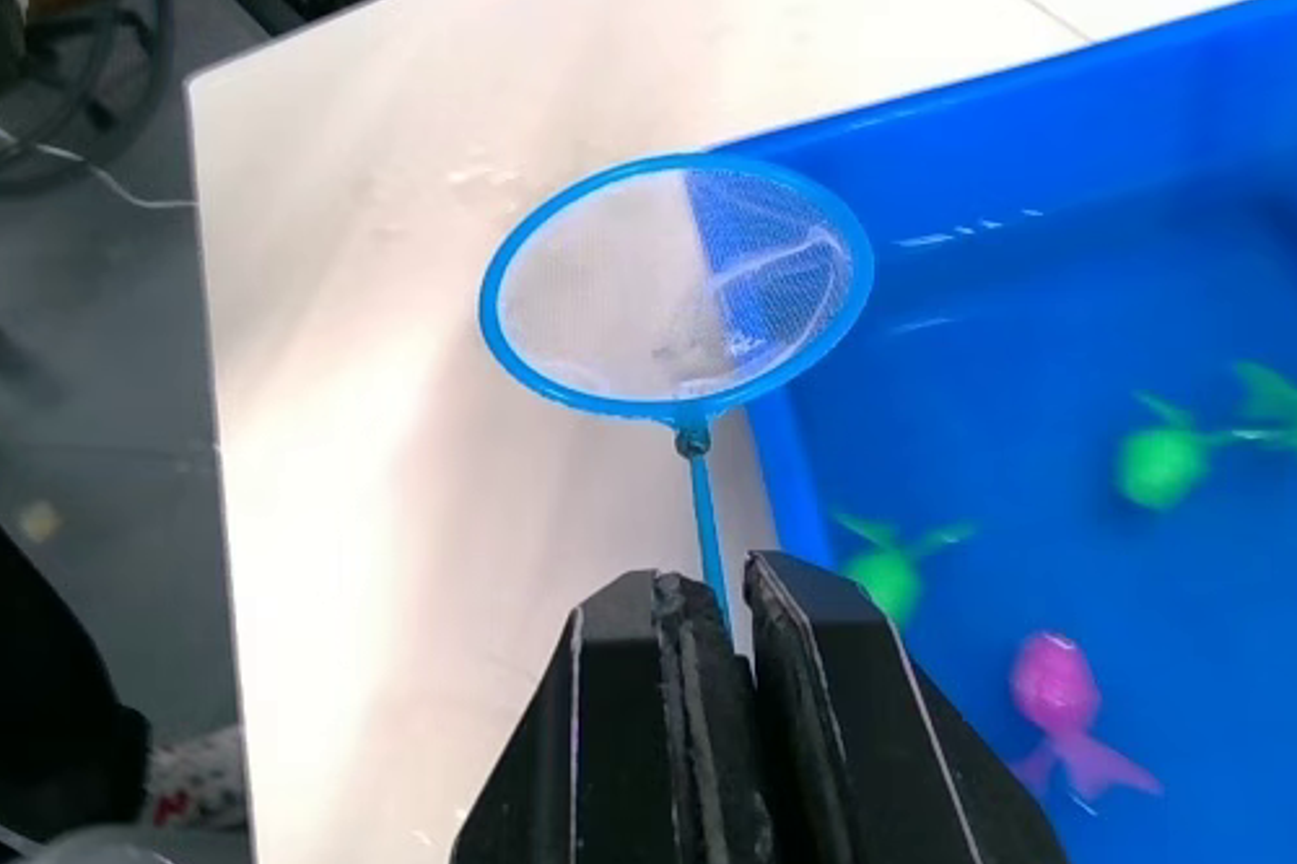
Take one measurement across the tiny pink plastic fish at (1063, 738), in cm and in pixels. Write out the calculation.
Physical size ≈ 3.5 cm
Opposite edges: (1016, 657), (1098, 796)
Size in the image = sqrt((1098 - 1016)^2 + (796 - 657)^2) = 161 px
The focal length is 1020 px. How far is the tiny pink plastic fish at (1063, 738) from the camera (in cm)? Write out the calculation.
Depth = focal length * physical size / size in the image = 1020 * 3.5 / 161 = 22.2 cm
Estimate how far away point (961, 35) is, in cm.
41.4
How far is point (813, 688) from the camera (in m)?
0.07
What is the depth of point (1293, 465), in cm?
25.3
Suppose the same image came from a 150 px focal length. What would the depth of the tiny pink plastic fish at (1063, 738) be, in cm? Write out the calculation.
Depth = focal length * physical size / size in the image = 150 * 3.5 / 161 = 3.3 cm
